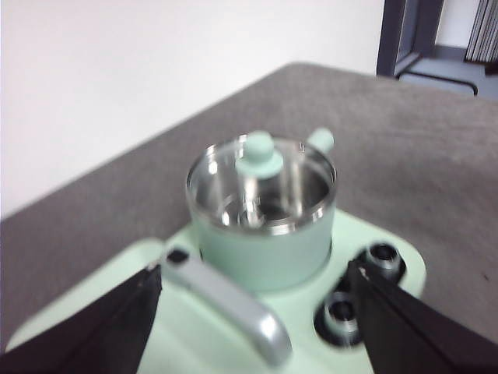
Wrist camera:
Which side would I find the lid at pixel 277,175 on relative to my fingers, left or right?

Right, I think.

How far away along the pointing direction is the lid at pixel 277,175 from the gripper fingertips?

Something like 0.237 meters.

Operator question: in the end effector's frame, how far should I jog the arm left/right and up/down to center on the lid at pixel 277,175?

It's 0.022 meters to the right and 0.044 meters down.

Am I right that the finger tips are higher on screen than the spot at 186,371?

Yes.

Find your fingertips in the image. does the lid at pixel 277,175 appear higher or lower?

The lid at pixel 277,175 is higher in the image.

